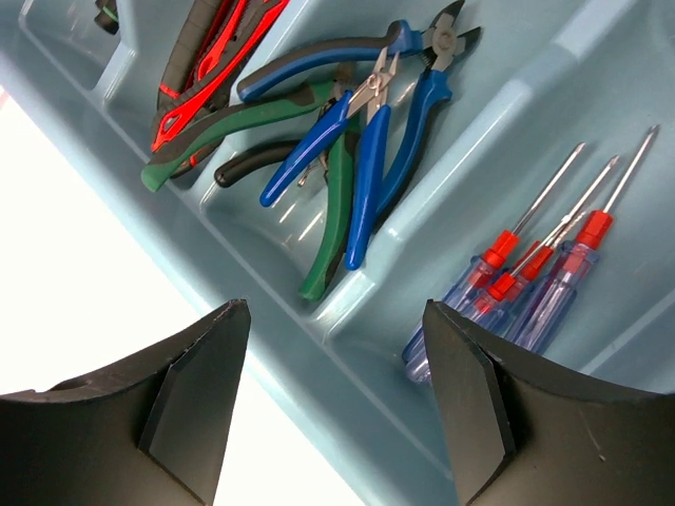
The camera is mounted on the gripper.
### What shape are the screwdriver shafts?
Long, thin and straight

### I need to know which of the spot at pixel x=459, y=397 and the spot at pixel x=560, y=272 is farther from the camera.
the spot at pixel x=560, y=272

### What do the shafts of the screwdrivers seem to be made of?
Shiny metal

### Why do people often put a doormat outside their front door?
It lets people wipe dirt and water off their shoes before they come inside.

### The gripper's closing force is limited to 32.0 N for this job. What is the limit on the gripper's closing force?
The closing force is limited to 32.0 N.

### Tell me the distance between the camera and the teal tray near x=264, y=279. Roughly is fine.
approx. 259 mm

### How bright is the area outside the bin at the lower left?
It is very bright and looks washed out to plain white.

